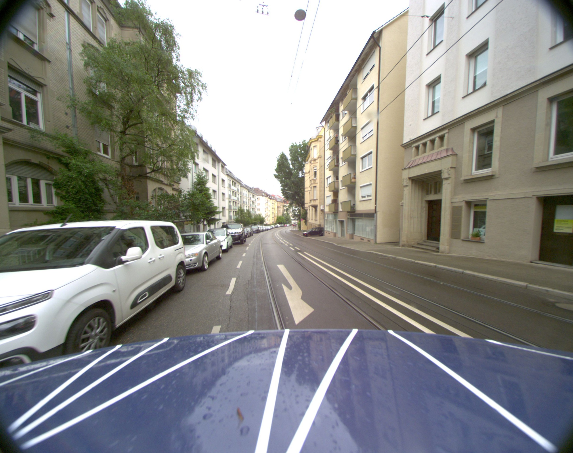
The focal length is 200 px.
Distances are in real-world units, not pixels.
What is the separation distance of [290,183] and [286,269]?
139ft

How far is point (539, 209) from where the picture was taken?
264 inches

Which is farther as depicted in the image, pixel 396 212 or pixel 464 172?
pixel 396 212

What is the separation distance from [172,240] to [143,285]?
183cm

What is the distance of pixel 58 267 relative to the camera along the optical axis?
138 inches

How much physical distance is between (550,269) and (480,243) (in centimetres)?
219

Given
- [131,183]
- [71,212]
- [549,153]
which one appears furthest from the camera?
[131,183]

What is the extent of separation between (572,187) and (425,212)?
594cm

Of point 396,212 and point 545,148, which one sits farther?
point 396,212

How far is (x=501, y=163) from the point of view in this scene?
7.72 metres

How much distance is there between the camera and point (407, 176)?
12.1 m

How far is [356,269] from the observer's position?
25.1ft

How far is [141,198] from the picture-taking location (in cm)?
1472

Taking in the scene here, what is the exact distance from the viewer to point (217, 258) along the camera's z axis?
9366mm

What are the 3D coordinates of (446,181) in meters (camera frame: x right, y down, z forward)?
(7.61, -2.26, 9.65)

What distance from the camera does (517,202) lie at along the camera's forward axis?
718 cm

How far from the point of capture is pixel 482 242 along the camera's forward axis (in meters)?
8.60

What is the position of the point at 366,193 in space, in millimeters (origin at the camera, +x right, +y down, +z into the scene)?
(6947, -3117, 17803)

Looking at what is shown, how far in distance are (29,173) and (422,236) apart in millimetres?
19533

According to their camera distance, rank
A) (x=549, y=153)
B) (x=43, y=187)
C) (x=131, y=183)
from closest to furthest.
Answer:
(x=549, y=153) < (x=43, y=187) < (x=131, y=183)

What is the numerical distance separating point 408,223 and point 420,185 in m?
2.31

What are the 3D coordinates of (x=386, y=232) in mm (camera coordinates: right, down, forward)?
(7834, 287, 16002)

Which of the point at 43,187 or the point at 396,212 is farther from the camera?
the point at 396,212
